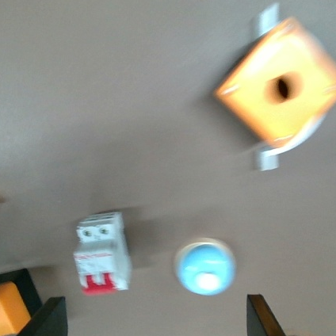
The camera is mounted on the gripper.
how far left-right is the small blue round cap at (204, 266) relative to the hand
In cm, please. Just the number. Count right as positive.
+4

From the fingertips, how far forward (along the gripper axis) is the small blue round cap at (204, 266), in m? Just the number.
0.17

